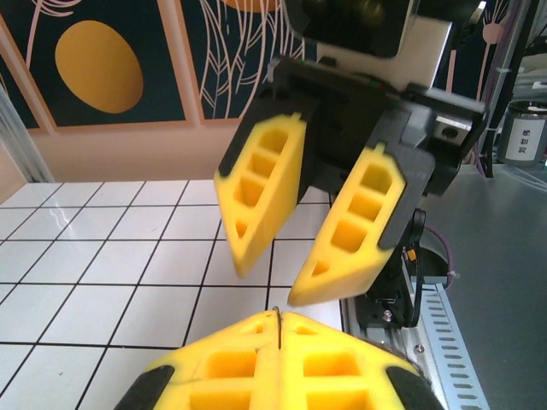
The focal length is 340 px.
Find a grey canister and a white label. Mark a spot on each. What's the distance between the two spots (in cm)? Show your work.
Grey canister: pixel (520, 114), depth ≈ 62.5 cm
White label: pixel (523, 139), depth ≈ 63.8 cm
Difference across the image ≈ 4.8 cm
Depth difference = 63.8 − 62.5 = 1.3 cm
Straight-line distance = √(difference across the image² + depth difference²) = √(4.8² + 1.3²) = 5.0 cm
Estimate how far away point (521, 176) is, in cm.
64.5
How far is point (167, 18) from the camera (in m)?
0.613
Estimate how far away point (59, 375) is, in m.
0.402
